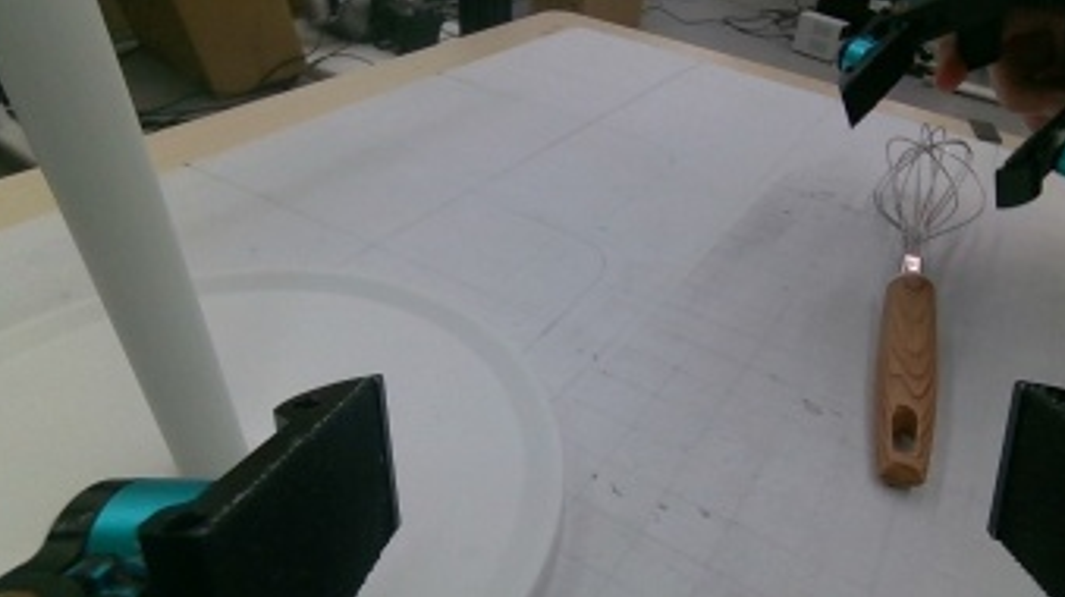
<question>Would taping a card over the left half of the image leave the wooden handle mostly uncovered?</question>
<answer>yes</answer>
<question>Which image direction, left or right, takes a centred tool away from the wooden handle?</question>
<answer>left</answer>
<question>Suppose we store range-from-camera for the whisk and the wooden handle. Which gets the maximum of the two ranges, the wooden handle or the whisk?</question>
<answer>the whisk</answer>
